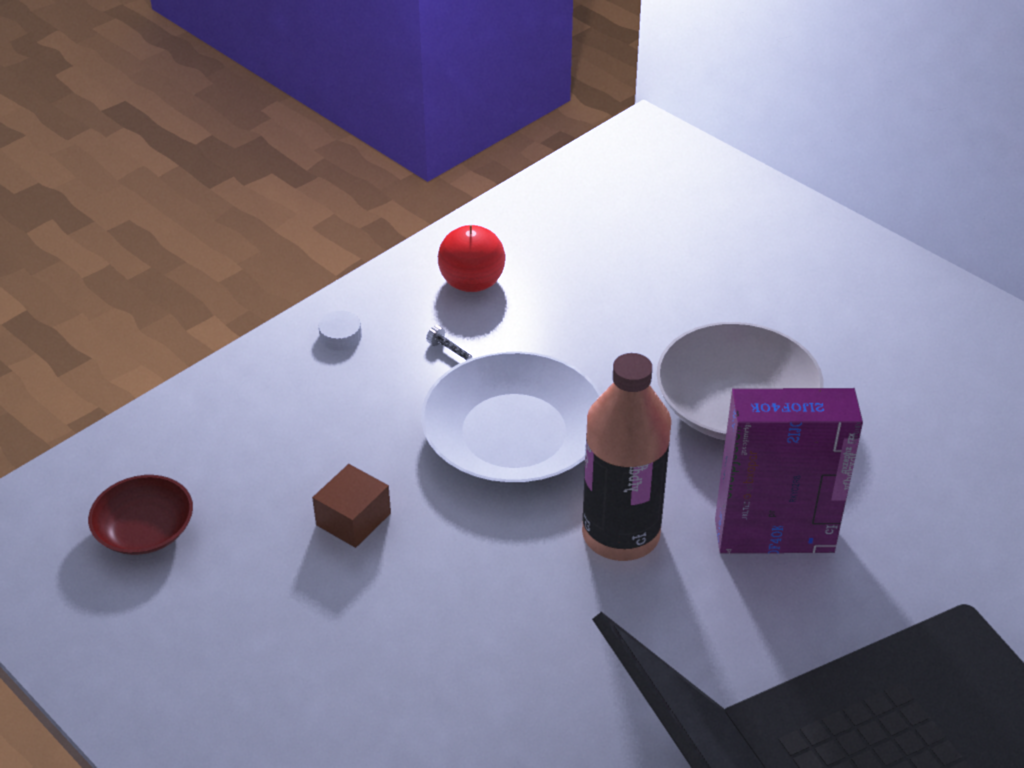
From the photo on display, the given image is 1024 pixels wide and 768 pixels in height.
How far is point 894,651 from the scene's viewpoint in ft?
3.951

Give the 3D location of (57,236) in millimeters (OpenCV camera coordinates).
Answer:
(-764, -248, 2621)

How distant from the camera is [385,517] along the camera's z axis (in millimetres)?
1319

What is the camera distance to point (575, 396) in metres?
1.407

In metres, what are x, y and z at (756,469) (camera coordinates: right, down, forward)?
(0.191, 0.067, 1.220)

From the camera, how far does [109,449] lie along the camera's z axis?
138.0 cm

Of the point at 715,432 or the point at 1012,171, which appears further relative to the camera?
the point at 1012,171

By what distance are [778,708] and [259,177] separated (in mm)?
1805

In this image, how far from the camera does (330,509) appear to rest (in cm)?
128.4

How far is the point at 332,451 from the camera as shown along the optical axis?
137.7 cm

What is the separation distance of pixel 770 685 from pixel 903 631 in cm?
11.6

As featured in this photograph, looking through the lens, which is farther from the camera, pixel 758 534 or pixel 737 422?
pixel 758 534

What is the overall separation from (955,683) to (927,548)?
14.5 centimetres

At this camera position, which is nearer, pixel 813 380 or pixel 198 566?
pixel 198 566

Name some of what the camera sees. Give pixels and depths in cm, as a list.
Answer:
- bolt (440, 338): 146.6 cm
- box (786, 469): 122.1 cm

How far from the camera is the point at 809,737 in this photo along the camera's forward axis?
1147mm

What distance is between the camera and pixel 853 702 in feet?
3.840

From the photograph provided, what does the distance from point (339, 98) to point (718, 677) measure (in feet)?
5.971
